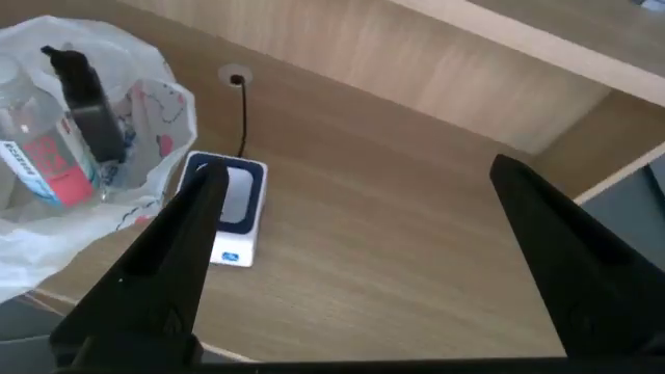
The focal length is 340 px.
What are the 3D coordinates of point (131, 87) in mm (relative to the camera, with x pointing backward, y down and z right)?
(-423, -125, -253)

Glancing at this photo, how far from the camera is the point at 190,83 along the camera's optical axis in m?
0.572

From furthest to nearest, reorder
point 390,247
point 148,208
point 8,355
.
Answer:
1. point 8,355
2. point 390,247
3. point 148,208

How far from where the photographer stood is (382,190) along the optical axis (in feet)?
1.849

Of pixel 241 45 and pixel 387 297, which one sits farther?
pixel 241 45

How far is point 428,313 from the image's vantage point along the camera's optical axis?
461mm

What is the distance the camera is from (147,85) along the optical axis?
42.6 centimetres

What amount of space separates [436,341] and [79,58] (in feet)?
1.760

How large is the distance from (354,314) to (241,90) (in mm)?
418

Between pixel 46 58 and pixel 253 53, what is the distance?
1.011 ft

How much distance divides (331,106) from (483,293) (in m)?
0.407

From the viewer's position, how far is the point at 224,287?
0.409 metres

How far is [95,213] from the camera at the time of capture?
0.339 metres

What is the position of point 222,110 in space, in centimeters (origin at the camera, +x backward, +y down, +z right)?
(-55.9, -12.5, -18.0)

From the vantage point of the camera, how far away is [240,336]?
384 mm

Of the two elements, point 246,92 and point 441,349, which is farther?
point 246,92

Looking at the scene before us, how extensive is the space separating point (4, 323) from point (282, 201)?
927 mm

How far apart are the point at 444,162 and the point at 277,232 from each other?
353mm

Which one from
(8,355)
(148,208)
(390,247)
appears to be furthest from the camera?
(8,355)

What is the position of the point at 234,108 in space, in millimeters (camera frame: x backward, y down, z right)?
(-568, -131, -164)

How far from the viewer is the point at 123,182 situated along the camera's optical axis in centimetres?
42.7

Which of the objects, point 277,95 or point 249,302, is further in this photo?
point 277,95

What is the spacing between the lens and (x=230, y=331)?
38.4 cm
